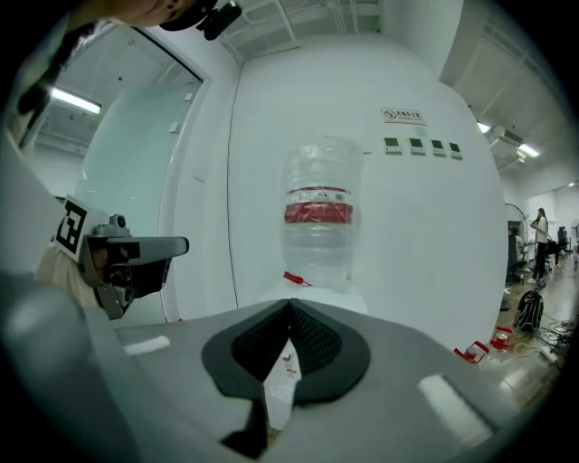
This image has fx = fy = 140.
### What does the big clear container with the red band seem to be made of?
Clear plastic

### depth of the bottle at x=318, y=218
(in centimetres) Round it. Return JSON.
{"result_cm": 37}

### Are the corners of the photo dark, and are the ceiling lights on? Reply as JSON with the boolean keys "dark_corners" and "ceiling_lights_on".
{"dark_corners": true, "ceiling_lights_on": true}

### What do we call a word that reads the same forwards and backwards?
It is called a palindrome.

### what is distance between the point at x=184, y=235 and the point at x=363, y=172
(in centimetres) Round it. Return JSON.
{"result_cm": 106}

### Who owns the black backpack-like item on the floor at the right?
Can't tell from the photo

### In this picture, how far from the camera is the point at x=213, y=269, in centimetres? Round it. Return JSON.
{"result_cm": 81}

